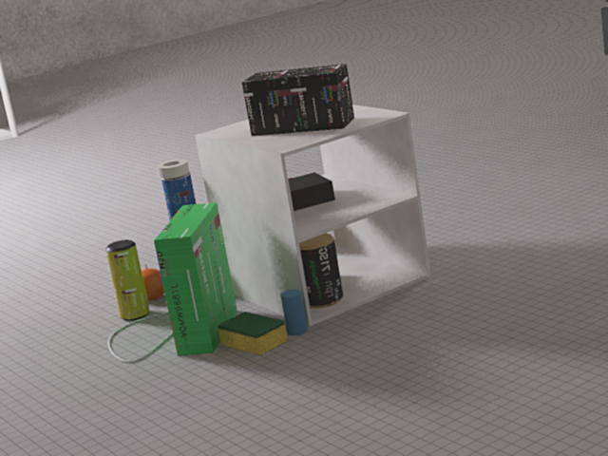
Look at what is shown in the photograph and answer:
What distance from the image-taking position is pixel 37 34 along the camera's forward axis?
4998 millimetres

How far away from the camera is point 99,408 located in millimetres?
1800

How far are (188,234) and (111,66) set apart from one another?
10.279ft

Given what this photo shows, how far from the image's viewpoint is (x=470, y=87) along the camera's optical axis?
3.474 metres

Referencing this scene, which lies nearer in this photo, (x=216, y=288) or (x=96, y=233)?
(x=216, y=288)

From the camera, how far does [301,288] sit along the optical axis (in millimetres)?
1958

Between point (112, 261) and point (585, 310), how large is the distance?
0.794 meters

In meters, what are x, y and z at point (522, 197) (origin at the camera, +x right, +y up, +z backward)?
(0.436, 0.062, -2.440)

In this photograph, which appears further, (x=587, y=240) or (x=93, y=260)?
(x=93, y=260)

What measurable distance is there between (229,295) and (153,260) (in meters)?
0.417

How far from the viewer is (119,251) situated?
2.084 m

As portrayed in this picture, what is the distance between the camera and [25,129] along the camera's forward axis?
3932 mm

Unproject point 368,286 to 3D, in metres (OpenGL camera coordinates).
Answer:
(0.109, -0.100, -2.086)

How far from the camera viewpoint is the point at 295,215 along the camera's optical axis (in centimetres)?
205.8

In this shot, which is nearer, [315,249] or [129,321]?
[315,249]

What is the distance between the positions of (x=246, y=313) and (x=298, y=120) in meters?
0.326

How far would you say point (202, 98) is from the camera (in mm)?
3960
